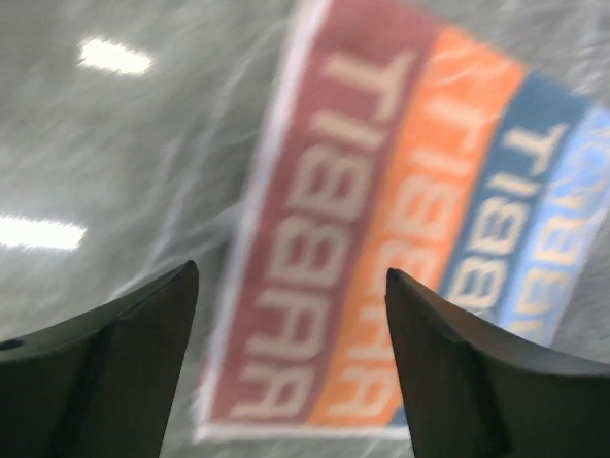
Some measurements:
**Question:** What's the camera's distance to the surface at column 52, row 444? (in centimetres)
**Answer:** 6.9 centimetres

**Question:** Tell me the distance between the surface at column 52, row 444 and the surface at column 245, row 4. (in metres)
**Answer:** 0.180 metres

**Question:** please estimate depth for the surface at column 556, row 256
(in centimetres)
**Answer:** 28.6 centimetres

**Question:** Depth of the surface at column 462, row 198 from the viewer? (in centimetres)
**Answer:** 24.2 centimetres

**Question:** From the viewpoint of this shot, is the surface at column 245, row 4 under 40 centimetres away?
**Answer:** Yes

